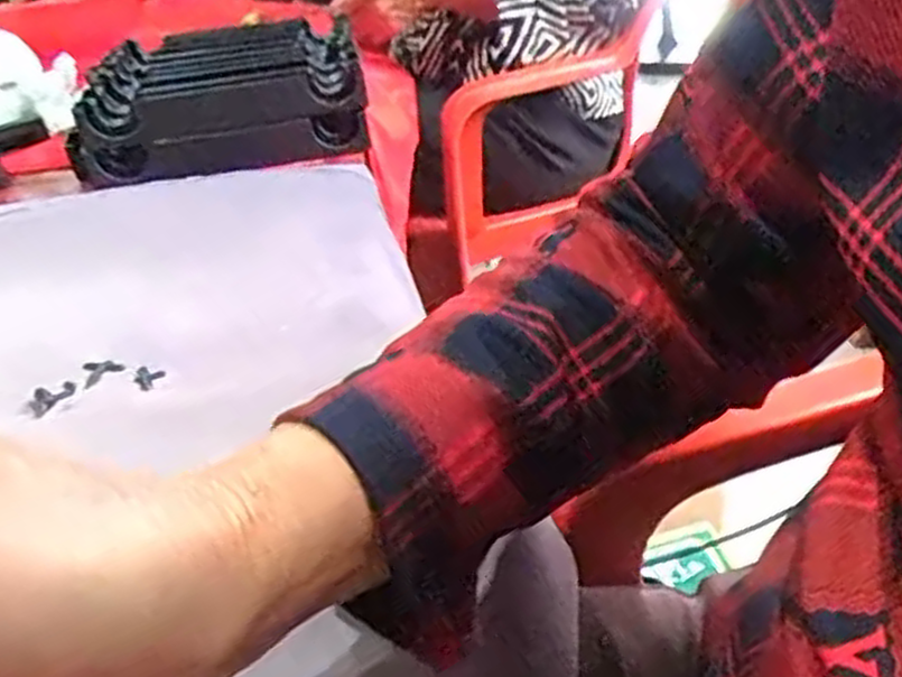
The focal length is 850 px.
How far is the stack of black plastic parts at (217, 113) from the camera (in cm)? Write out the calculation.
Edges: (69, 132), (366, 92)
True span ≈ 23.4 cm
Span in pixels = √((366 − 69)² + (132 − 92)²) = 300 px
Depth = focal length × true span / span in pixels = 850 × 23.4 / 300 = 66.3 cm
